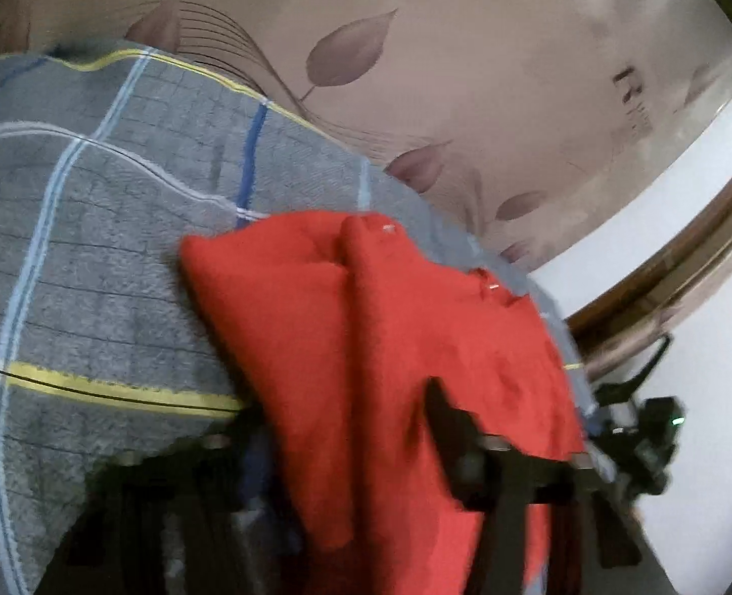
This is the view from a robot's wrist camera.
Input: How far into the scene is the garment near (379, 337), counting from the camera? Reply in plain English.
Output: About 4.6 inches.
Input: What's the distance between pixel (315, 46) and the garment near (379, 337)? Reply in plain English.
Output: Best guess: 8.9 inches.
Input: in the picture how much farther away pixel (227, 365) is than pixel (467, 436)
Reply in plain English.
Output: Something like 0.9 inches.
Input: Pixel (417, 110) is how far from pixel (433, 245)? Reply in plain English.
Output: Looks like 5.4 inches.
Input: Distance from camera to pixel (198, 111) minus distance to pixel (318, 487): what is it? Reply in plain English.
Output: It's 2.7 inches deeper.
Input: Give me the depth of pixel (433, 245). Reply in plain English.
Output: 12.0 inches.
